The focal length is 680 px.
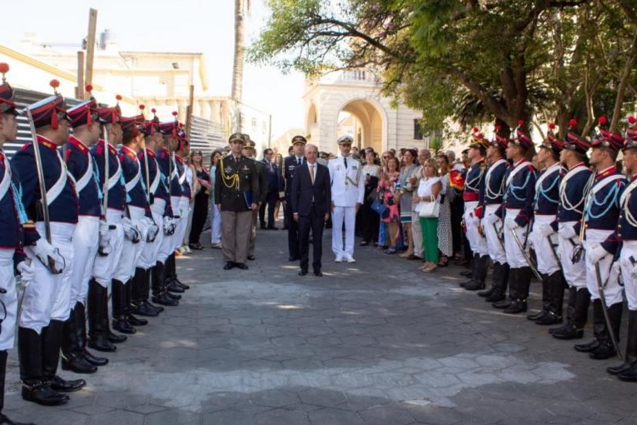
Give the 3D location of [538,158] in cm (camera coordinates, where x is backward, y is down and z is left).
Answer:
(-807, -64, -261)

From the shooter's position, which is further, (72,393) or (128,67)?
(128,67)

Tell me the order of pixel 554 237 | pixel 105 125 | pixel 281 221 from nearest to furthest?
pixel 105 125 → pixel 554 237 → pixel 281 221

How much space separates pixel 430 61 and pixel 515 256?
5.00 meters

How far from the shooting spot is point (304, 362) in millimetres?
6014

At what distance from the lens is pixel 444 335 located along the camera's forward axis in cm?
710

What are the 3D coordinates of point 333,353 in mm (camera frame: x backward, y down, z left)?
(-6300, 1309, -139)

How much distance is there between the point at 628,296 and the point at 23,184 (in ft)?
16.2

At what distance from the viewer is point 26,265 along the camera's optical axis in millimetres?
4541

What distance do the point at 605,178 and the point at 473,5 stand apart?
546 cm

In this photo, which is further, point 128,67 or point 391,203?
point 128,67

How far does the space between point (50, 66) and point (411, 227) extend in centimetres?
899

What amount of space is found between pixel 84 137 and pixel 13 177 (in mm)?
1233

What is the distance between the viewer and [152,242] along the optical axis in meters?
7.74

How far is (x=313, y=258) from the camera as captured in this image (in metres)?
11.0

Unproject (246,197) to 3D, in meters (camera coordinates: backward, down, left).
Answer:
(-11.49, -0.25, 1.21)

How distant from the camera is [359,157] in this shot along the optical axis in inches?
634

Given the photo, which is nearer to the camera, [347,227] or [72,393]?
[72,393]

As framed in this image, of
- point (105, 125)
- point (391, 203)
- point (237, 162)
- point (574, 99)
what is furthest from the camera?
point (574, 99)

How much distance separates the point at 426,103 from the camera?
63.5 ft

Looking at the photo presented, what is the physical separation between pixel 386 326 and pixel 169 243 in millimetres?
3103

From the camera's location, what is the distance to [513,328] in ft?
24.6

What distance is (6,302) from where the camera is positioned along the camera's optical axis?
4185 millimetres
